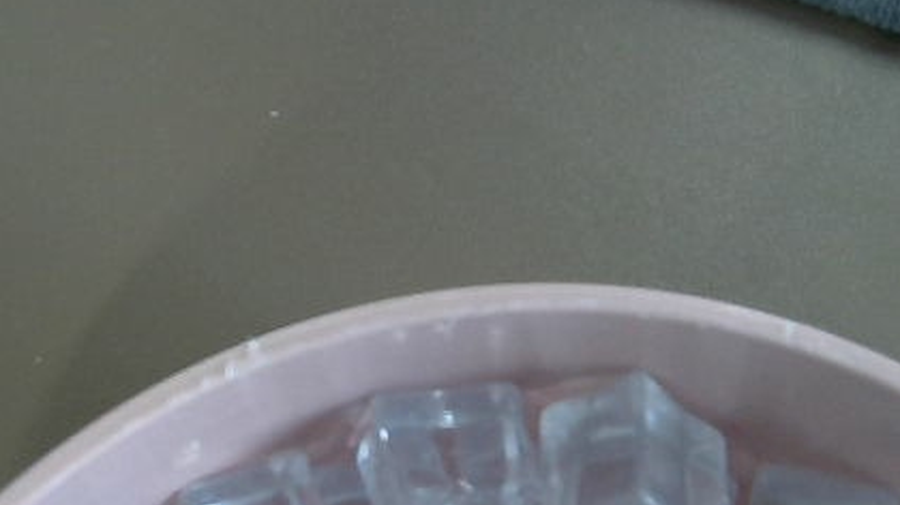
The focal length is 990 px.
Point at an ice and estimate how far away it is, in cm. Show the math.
Pixel: (635, 463)
Opposite edges: (551, 489), (724, 463)
Size in pixels = √((724 - 551)² + (489 - 463)²) = 175 px
True size ≈ 2.7 cm
Distance = focal length · true size / size in pixels = 990 · 2.7 / 175 = 15.3 cm
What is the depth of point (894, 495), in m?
0.15
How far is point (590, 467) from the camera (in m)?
0.15
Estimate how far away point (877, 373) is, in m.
0.13
